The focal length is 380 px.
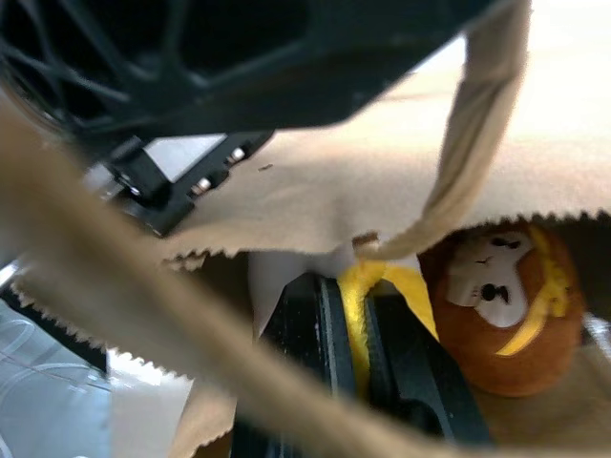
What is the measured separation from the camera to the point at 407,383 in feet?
0.20

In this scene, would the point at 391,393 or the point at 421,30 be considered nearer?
the point at 421,30

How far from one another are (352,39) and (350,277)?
0.171 ft

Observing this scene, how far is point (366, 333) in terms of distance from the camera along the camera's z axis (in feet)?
0.24

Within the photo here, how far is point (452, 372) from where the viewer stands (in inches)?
2.56

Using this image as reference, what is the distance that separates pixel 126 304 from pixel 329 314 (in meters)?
0.04

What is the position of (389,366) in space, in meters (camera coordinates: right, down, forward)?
(0.015, 0.024, 0.065)

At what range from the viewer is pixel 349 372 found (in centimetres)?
6.6

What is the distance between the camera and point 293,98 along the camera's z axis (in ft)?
0.17

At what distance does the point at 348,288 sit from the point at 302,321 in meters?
0.01

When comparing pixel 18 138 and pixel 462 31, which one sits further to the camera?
pixel 18 138

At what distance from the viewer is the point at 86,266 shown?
66mm

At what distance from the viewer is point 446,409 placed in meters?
0.06

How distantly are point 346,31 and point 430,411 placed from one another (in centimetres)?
5.7

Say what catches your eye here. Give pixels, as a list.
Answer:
- brown monkey plush (500,306)

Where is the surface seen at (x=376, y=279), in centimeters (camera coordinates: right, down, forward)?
(1.7, 1.1, 8.3)

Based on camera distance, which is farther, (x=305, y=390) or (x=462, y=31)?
(x=305, y=390)

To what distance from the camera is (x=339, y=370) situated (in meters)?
0.07
